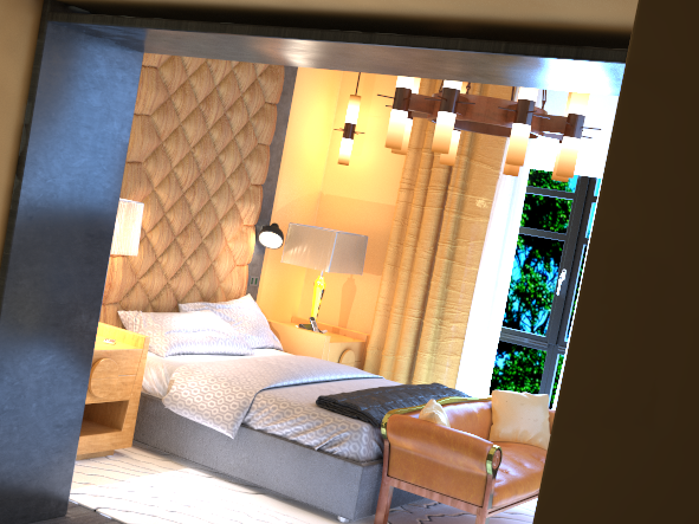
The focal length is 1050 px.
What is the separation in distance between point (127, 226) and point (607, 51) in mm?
3314

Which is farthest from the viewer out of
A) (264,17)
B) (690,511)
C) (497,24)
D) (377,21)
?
(264,17)

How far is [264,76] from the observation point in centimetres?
732

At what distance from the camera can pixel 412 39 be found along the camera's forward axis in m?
3.26

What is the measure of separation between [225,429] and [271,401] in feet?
0.96

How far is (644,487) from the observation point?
2310mm

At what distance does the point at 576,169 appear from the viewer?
7.60m

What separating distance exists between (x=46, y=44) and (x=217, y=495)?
2.53m

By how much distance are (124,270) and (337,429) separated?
1.86 metres

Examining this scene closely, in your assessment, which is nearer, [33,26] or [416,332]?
[33,26]

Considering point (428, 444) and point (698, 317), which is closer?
point (698, 317)

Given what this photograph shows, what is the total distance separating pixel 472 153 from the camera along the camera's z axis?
760 centimetres

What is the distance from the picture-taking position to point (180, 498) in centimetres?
523

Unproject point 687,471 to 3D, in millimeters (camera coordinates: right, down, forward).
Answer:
(708, 441, 2267)

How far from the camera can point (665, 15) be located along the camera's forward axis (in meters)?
2.34

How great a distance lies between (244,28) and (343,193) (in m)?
4.72

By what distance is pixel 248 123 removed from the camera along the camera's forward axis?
728 cm

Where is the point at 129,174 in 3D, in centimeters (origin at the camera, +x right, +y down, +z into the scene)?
(-134, -53, 630)

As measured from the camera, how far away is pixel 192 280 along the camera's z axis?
7.02 meters

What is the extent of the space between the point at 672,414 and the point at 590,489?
25 centimetres

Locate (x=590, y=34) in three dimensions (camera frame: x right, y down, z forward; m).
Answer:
(0.69, -0.65, 3.08)

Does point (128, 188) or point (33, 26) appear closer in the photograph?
point (33, 26)

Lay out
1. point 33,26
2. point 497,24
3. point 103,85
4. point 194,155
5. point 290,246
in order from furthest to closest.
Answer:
point 290,246 → point 194,155 → point 103,85 → point 33,26 → point 497,24
